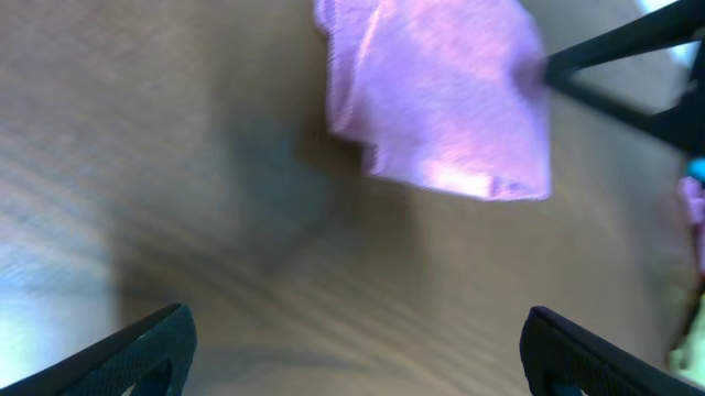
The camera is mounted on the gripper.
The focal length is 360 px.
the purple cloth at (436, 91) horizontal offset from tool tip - right 0.048 metres
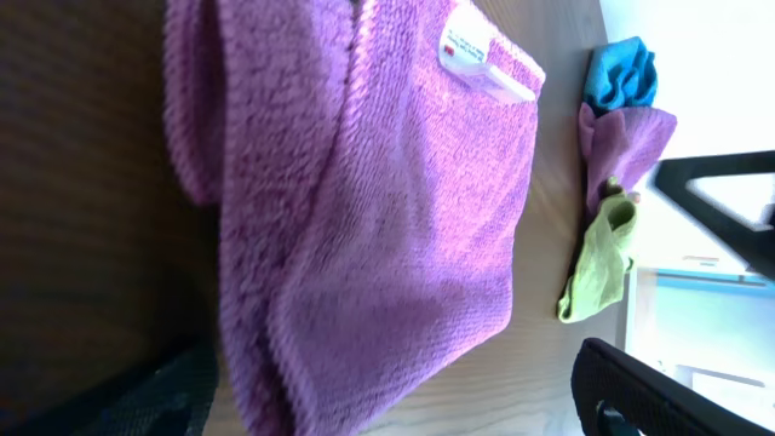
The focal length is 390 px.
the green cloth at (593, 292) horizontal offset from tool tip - right 0.239 metres
